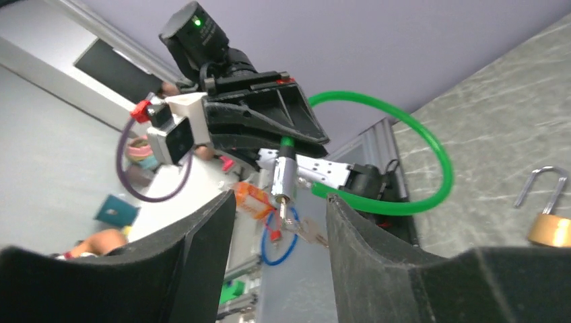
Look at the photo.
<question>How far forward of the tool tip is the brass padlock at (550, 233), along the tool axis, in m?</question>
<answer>0.099 m</answer>
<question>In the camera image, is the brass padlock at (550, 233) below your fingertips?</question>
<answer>yes</answer>
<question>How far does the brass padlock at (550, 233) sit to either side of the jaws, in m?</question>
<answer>0.363 m to the right</answer>
